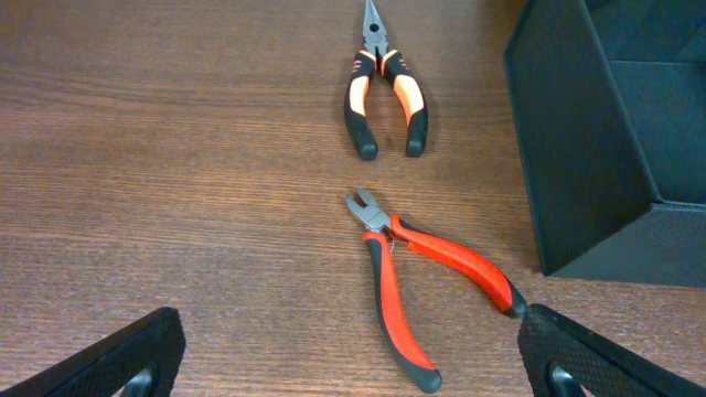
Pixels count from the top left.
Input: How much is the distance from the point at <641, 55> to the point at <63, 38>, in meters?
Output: approximately 0.464 meters
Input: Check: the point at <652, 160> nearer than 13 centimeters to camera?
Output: nope
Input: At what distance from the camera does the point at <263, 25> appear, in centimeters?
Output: approximately 30.3 centimeters
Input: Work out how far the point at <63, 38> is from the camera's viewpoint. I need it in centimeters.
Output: approximately 29.7 centimeters
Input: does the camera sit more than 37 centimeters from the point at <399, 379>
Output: nope
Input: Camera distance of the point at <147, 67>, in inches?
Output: approximately 11.0 inches
